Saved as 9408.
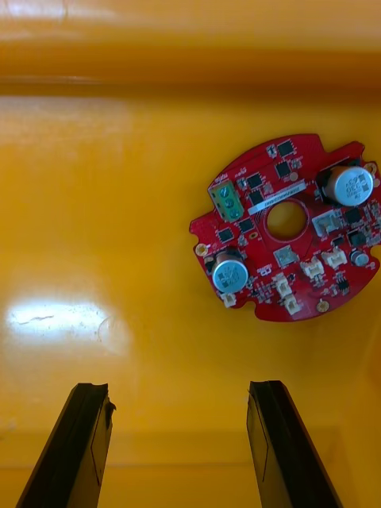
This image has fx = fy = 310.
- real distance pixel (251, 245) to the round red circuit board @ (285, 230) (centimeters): 1.8
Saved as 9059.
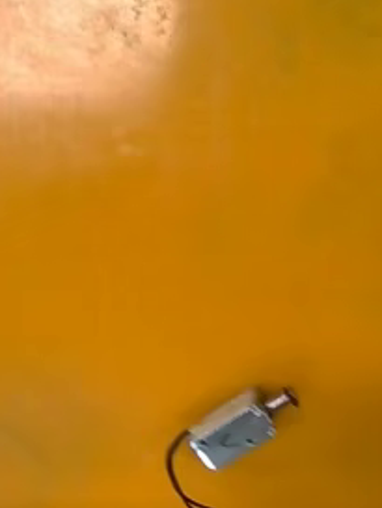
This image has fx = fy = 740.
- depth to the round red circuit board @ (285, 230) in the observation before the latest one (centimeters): 15.0
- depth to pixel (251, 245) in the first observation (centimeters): 14.9
